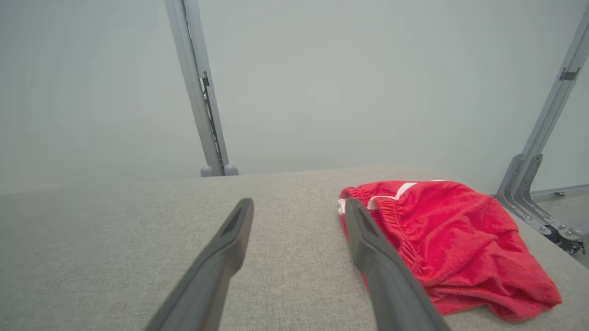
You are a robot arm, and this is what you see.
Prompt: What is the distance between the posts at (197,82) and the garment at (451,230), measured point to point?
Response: ~640 mm.

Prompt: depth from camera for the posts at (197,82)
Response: ~593 mm.

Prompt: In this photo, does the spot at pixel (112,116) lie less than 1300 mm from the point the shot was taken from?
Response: Yes.

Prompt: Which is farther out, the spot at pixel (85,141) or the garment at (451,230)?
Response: The spot at pixel (85,141).

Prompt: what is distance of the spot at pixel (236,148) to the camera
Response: ~691 mm.

